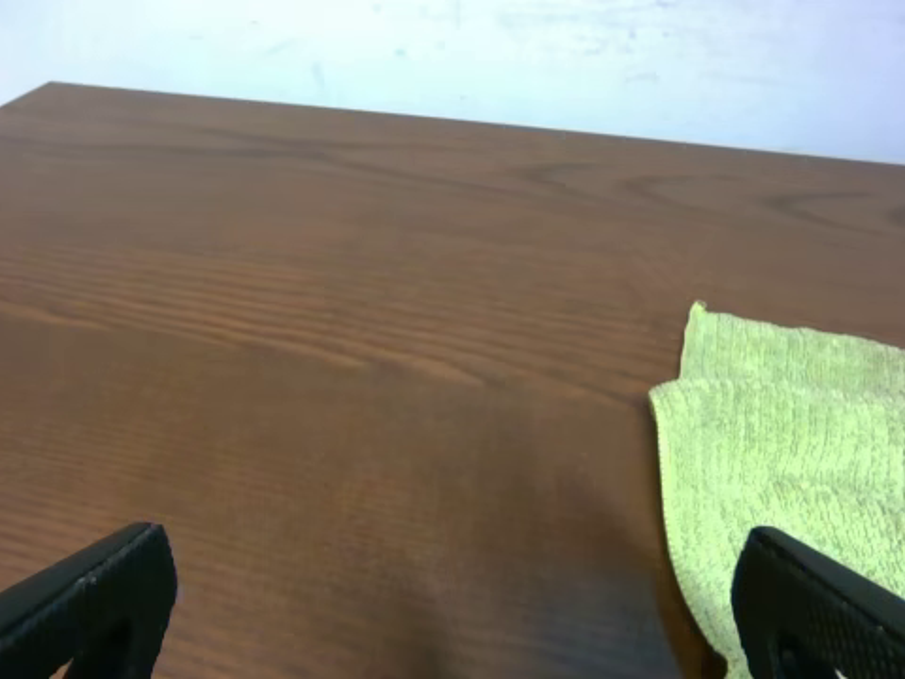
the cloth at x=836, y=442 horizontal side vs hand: right
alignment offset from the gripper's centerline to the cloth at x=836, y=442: right 19 cm, then down 10 cm
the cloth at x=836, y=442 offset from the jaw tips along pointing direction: 17 cm
